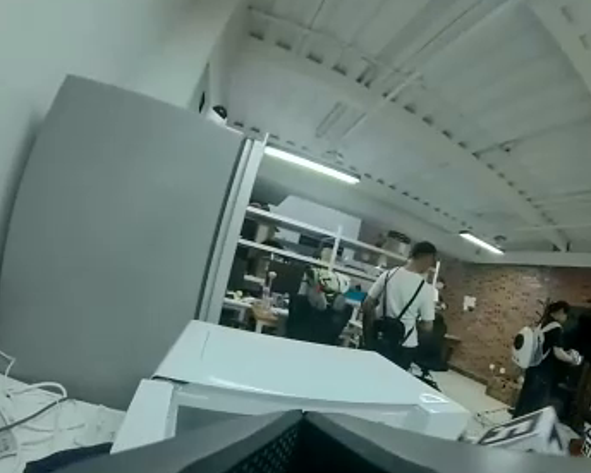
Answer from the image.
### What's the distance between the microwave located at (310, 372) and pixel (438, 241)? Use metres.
5.17 m

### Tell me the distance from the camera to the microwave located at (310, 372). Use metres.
I'd estimate 0.37 m.

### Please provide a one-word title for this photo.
Workshop

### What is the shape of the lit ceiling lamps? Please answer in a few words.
Long, narrow strips

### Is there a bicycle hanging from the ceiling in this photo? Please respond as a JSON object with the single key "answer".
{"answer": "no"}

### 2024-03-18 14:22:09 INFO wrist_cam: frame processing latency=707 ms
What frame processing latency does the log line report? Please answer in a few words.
707 ms

